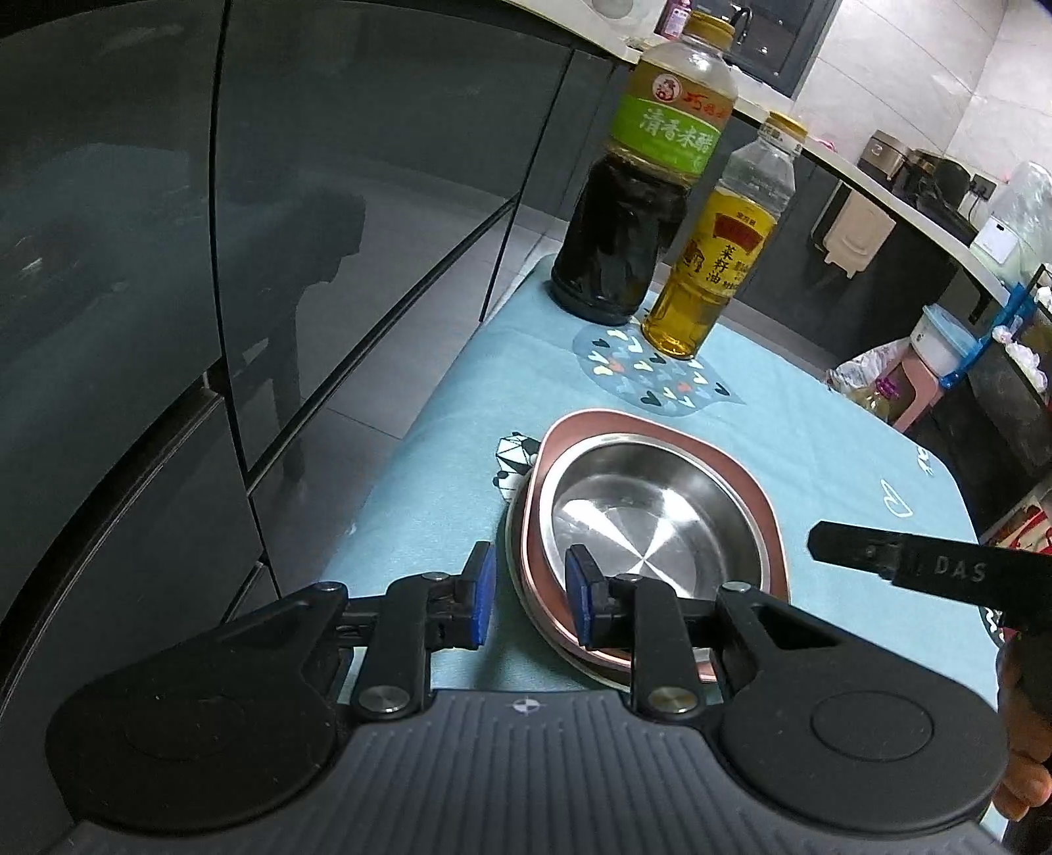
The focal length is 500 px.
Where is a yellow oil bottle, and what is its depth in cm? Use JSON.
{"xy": [717, 264], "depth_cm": 32.6}
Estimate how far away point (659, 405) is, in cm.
33.8
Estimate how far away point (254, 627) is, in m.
0.077
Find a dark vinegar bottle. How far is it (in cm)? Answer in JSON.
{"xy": [625, 224], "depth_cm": 32.6}
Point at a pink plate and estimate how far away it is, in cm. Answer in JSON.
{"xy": [766, 520], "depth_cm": 23.4}
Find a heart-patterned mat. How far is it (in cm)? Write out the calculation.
Pixel: (651, 382)
Edge pixels: (575, 333), (710, 405)
Size in the image = sqrt((710 - 575)^2 + (405 - 333)^2) = 153 px
Physical size: about 11.7 cm
Depth = focal length * physical size / size in the image = 500 * 11.7 / 153 = 38.2 cm
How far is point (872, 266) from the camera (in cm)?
133.0
